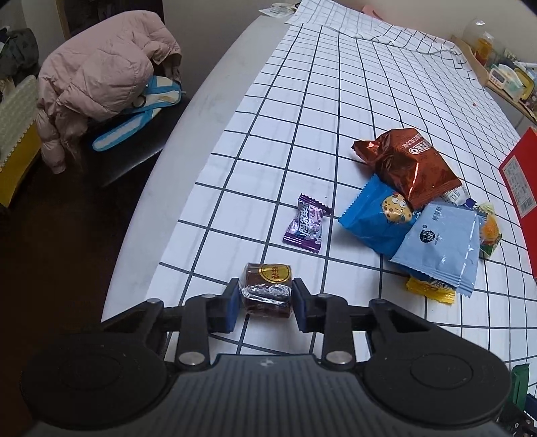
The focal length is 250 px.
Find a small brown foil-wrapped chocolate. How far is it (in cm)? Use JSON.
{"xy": [267, 288], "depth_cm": 14.1}
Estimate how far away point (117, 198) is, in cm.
69.0
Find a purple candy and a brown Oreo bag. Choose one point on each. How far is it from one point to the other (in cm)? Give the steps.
Purple candy: pixel (305, 224), depth ≈ 19.6 cm
Brown Oreo bag: pixel (408, 165), depth ≈ 18.4 cm
Difference across the image ≈ 10.2 cm
Depth difference = 19.6 - 18.4 = 1.2 cm
Straight-line distance = √(difference across the image² + depth difference²) = √(10.2² + 1.2²) = 10.3 cm
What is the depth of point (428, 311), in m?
0.17
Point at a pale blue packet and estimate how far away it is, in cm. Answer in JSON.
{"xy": [441, 247], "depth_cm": 13.6}
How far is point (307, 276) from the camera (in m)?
0.18
